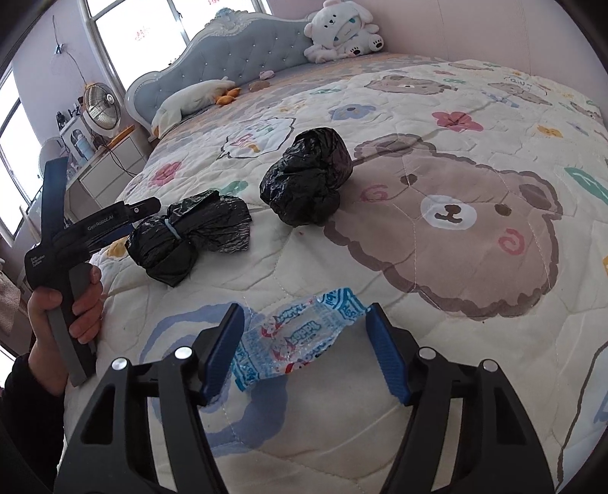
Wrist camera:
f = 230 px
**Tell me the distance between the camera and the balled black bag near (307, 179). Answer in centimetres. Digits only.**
15.1

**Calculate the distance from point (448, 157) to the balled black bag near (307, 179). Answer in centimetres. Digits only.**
16.1

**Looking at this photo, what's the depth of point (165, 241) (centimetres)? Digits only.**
17.9

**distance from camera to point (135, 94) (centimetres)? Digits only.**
116.3

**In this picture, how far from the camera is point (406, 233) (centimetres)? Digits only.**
15.1

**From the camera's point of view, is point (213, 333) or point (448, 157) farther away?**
point (448, 157)

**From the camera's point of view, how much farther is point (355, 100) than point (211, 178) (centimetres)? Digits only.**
8.0

